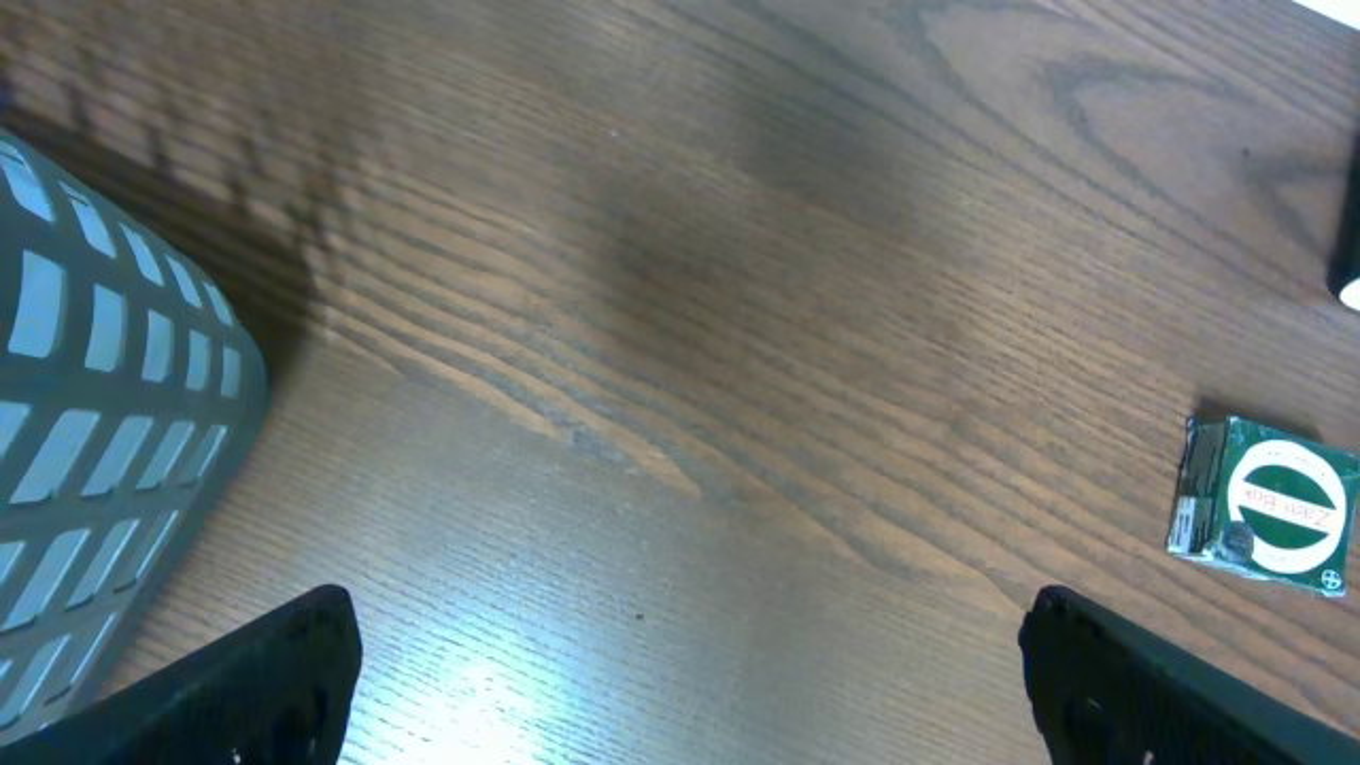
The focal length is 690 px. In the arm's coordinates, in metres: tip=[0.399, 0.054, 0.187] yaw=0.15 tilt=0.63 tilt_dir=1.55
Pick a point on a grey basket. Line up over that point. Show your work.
Grey basket: at (134, 400)
Where the gripper would land: (624, 540)
Offset right in the image ~ -0.137 m
Offset up in the image ~ 0.042 m
Image right, in the arm's axes = (cos(yaw), sin(yaw)) = (cos(0.15), sin(0.15)) = (0.989, 0.149)
Image up, in the arm's axes = (-sin(yaw), cos(yaw)) = (-0.149, 0.989)
Move = offset right * image right + offset up * image up = -0.137 * (0.989, 0.149) + 0.042 * (-0.149, 0.989) = (-0.142, 0.021) m
Target = tip + move = (0.399, 0.054) + (-0.142, 0.021) = (0.257, 0.075) m
Distance to move = sqrt((-0.142)**2 + 0.021**2) = 0.144 m
Lined up already (within 0.02 m)? 0.144 >= 0.02, so no
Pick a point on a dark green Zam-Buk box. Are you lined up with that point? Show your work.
Dark green Zam-Buk box: at (1267, 491)
Where the gripper would land: (624, 540)
Offset right in the image ~ 0.274 m
Offset up in the image ~ 0.021 m
Image right, in the arm's axes = (cos(yaw), sin(yaw)) = (cos(0.15), sin(0.15)) = (0.989, 0.149)
Image up, in the arm's axes = (-sin(yaw), cos(yaw)) = (-0.149, 0.989)
Move = offset right * image right + offset up * image up = 0.274 * (0.989, 0.149) + 0.021 * (-0.149, 0.989) = (0.268, 0.062) m
Target = tip + move = (0.399, 0.054) + (0.268, 0.062) = (0.667, 0.116) m
Distance to move = sqrt(0.268**2 + 0.062**2) = 0.275 m
Lined up (within 0.02 m)? 0.275 >= 0.02, so no
